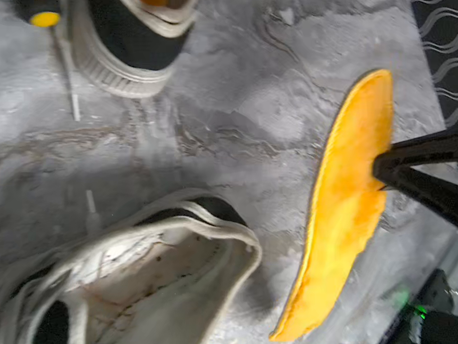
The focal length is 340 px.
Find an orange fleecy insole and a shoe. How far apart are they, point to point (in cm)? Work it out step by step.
Orange fleecy insole: pixel (348, 198), depth ≈ 23.4 cm
Shoe: pixel (135, 292), depth ≈ 24.5 cm
Gap in the image plane ≈ 16.5 cm
Depth gap = 24.5 - 23.4 = 1.1 cm
Total distance = √(gap in the image plane² + depth gap²) = √(16.5² + 1.1²) = 16.5 cm
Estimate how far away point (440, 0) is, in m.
0.531
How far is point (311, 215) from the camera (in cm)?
22.1
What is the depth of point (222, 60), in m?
0.326
